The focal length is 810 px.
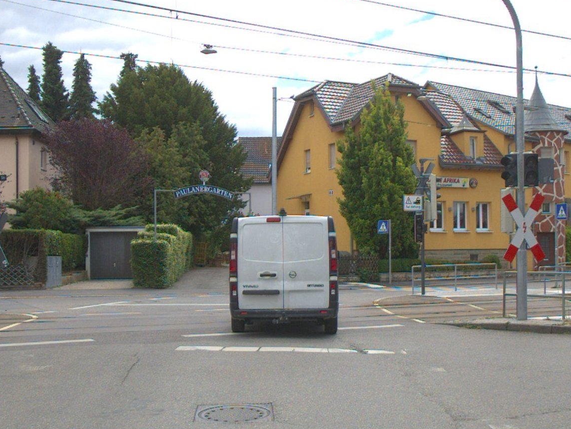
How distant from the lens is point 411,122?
43671 mm

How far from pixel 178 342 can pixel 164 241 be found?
2215 cm

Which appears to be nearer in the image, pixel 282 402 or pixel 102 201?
pixel 282 402

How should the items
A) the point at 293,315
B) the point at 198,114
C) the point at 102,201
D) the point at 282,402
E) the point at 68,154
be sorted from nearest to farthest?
the point at 282,402 < the point at 293,315 < the point at 102,201 < the point at 68,154 < the point at 198,114

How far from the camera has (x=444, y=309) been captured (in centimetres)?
2029

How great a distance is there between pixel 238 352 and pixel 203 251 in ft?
138

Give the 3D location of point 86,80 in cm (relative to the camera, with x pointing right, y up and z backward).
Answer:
(-1696, 1091, -6853)

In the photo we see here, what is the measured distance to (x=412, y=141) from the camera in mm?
43768

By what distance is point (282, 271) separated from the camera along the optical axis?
1294 centimetres

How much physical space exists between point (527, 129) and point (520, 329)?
36.1 m

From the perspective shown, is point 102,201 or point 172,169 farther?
point 172,169

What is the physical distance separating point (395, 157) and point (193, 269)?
48.2 feet

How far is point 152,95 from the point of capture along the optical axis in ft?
172

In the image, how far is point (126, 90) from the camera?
53.8m

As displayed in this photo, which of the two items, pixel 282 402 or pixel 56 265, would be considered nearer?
pixel 282 402

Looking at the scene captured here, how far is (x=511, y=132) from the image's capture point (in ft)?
154

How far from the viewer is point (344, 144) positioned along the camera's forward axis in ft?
141

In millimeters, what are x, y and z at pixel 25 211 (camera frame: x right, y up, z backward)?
(-12428, 144, -38154)

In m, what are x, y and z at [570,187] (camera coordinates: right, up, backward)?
(18.85, 1.71, -53.83)

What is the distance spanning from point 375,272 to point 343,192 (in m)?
4.22

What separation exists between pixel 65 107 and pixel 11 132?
89.1 ft

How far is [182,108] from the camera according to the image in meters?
52.9

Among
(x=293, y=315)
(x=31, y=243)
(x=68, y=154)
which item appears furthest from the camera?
(x=68, y=154)
